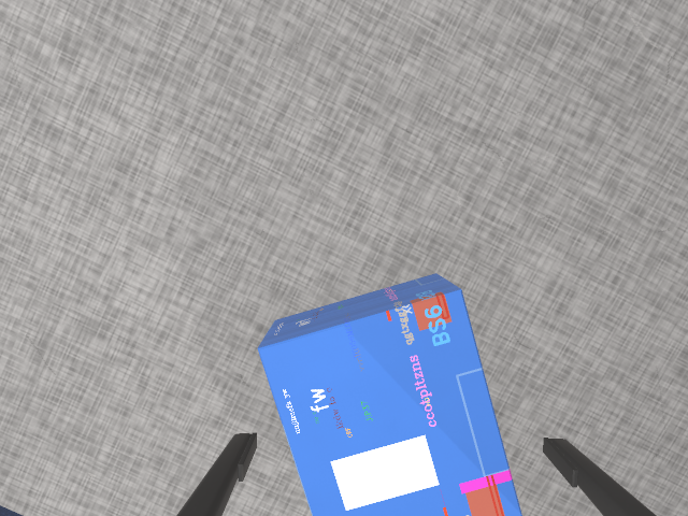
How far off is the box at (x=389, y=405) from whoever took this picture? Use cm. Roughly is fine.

Close to 19 centimetres.

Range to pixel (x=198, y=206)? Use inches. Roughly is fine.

Depth: 9 inches.

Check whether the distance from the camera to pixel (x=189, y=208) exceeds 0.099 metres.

yes

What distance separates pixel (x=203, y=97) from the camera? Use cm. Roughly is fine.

Depth: 22 centimetres.

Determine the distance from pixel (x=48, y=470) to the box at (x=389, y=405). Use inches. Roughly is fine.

About 8 inches apart.

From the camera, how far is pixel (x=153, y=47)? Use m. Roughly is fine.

Estimated at 0.22 metres.

